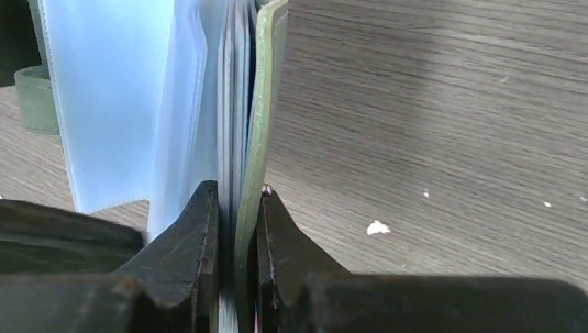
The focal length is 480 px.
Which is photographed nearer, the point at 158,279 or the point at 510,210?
the point at 158,279

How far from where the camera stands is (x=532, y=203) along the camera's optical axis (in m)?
0.20

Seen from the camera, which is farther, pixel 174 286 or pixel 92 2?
pixel 92 2

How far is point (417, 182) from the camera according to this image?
213 millimetres

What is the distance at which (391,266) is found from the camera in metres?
0.22

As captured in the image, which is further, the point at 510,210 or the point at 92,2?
the point at 510,210

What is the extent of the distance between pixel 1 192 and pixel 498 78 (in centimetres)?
33.3

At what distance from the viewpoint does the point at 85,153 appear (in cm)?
17.0

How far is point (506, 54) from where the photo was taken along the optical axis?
194mm

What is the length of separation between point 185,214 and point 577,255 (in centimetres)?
15.6

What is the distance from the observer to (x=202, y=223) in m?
0.11

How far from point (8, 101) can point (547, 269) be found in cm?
34.0

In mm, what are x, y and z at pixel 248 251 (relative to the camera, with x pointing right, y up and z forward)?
(-11, -19, 110)

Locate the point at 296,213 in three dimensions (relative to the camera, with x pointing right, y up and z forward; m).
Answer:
(0.000, -0.023, 0.238)

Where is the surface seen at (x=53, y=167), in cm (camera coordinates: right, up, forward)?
(-16.3, -0.1, 30.8)

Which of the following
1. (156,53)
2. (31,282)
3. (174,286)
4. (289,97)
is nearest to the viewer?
(31,282)

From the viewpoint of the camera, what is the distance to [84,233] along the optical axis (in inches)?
4.22

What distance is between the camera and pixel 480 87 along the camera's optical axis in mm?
199

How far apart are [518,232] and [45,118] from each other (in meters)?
0.19

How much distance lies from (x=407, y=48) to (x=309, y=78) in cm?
4.7

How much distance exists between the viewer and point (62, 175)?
0.998 feet

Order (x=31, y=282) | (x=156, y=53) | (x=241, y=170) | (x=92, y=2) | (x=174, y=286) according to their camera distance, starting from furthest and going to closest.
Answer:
(x=156, y=53)
(x=92, y=2)
(x=241, y=170)
(x=174, y=286)
(x=31, y=282)

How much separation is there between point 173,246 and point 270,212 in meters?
0.03
